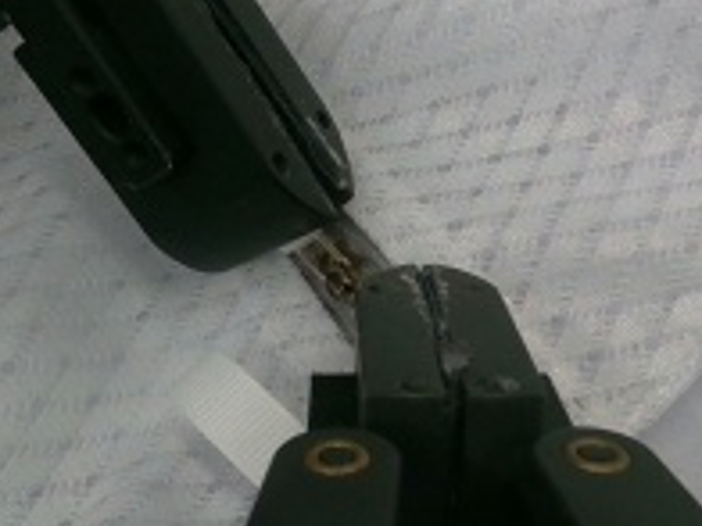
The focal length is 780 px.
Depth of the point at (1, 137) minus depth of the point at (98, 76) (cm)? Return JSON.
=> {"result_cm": 5.0}
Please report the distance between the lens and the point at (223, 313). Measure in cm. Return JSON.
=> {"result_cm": 12.3}
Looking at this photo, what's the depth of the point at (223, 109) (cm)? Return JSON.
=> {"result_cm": 10.2}
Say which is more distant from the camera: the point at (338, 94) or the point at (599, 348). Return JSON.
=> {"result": "point at (338, 94)"}
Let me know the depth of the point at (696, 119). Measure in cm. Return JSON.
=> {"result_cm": 12.6}
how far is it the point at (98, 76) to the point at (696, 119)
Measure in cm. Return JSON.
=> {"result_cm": 9.2}
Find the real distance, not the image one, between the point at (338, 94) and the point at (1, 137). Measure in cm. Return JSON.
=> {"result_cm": 6.3}
